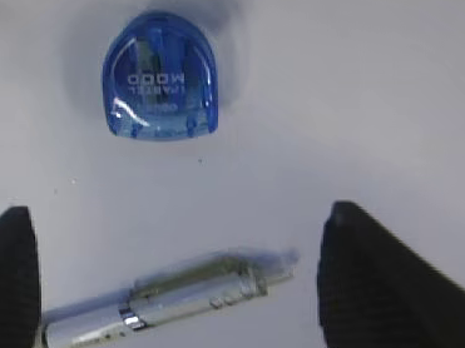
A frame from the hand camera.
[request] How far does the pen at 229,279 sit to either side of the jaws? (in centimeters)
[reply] Looks like 2.1 centimeters right.
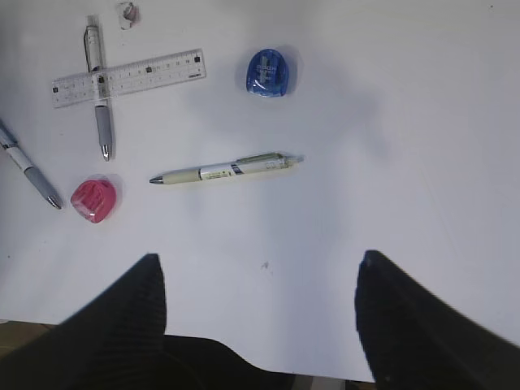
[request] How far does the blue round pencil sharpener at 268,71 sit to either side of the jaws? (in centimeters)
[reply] Looks like 1.5 centimeters right.
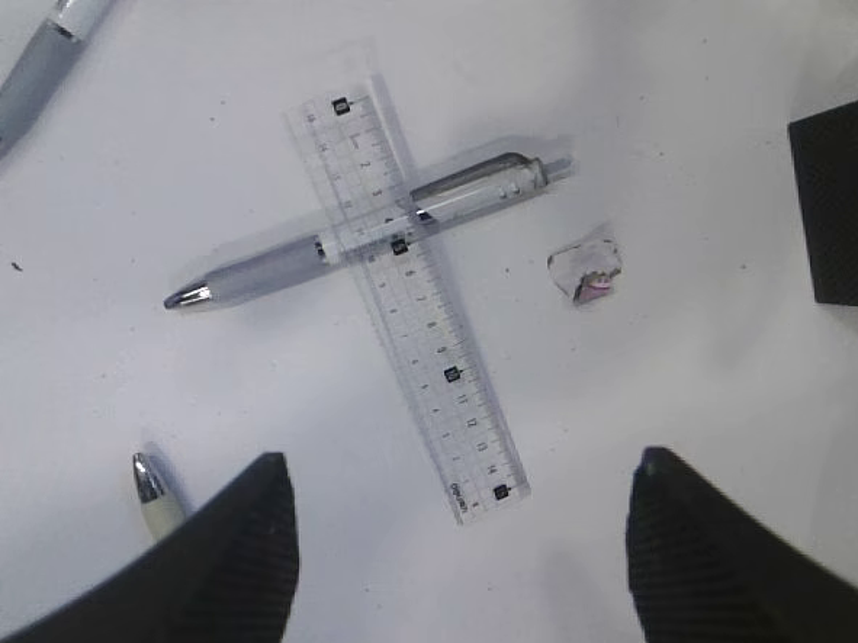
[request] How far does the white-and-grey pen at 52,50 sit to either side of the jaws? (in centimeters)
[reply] Looks like 12.6 centimeters left.
